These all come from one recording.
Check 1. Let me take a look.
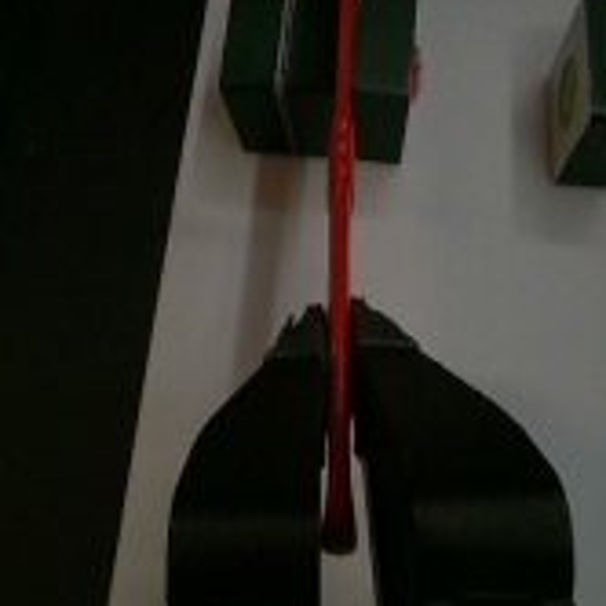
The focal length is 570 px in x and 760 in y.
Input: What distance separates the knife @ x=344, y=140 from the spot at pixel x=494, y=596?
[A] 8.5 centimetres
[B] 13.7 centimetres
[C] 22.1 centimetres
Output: A
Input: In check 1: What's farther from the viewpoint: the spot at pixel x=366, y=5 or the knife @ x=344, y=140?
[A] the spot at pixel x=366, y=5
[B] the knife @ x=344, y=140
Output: A
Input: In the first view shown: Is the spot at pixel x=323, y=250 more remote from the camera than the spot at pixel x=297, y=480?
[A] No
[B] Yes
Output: B
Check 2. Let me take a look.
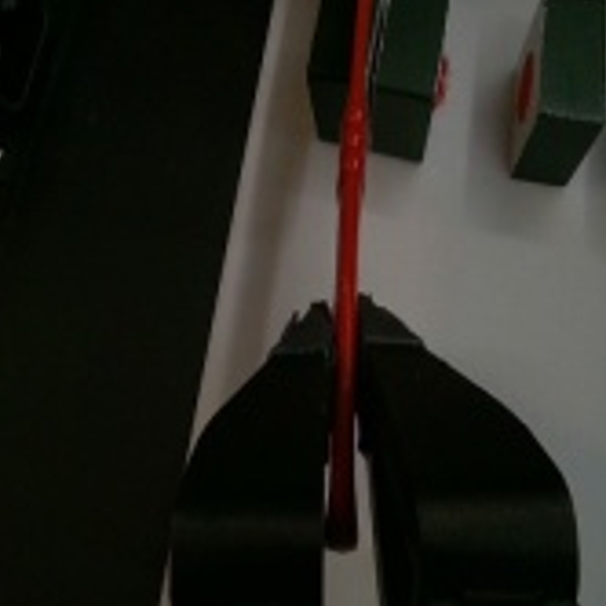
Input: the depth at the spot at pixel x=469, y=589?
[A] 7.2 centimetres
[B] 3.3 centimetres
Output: A
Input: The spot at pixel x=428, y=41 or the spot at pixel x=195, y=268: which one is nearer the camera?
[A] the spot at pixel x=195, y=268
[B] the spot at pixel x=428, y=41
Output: B
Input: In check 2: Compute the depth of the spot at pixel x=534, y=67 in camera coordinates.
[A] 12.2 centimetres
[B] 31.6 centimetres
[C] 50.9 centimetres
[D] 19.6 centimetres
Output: D
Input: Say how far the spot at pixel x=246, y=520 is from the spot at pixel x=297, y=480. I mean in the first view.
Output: 0.8 centimetres
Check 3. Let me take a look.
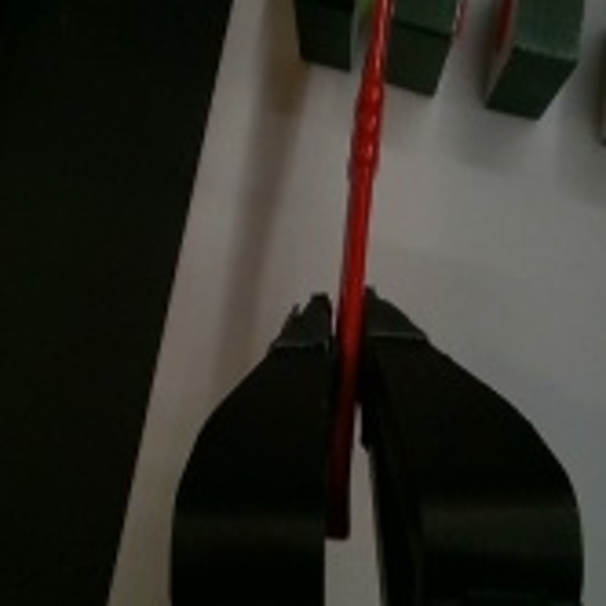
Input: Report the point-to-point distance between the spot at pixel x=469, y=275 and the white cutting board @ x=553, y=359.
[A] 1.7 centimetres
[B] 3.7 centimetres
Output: B
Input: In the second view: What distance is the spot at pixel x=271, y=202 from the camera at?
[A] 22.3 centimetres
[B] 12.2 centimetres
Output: A
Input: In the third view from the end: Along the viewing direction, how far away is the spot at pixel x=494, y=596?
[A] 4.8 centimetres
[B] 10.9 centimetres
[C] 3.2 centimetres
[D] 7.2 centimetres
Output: D
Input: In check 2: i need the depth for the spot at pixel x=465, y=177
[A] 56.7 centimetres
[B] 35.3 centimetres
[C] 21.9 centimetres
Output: C
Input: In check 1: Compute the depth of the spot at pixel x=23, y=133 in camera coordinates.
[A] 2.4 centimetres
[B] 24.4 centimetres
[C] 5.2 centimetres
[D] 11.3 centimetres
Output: B
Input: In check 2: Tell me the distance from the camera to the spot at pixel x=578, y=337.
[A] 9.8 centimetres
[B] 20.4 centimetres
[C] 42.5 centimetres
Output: B
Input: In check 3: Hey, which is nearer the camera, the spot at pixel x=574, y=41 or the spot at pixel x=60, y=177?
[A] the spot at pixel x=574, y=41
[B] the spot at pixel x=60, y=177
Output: A
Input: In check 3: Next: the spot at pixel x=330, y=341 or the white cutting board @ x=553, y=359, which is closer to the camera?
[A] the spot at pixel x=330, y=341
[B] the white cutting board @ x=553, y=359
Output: A
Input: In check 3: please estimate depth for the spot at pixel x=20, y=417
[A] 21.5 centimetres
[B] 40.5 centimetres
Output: A
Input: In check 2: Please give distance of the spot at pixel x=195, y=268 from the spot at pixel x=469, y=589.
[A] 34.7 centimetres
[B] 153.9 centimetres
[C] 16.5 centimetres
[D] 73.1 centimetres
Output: C
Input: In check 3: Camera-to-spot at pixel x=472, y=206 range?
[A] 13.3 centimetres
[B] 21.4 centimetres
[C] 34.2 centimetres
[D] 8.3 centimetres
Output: B
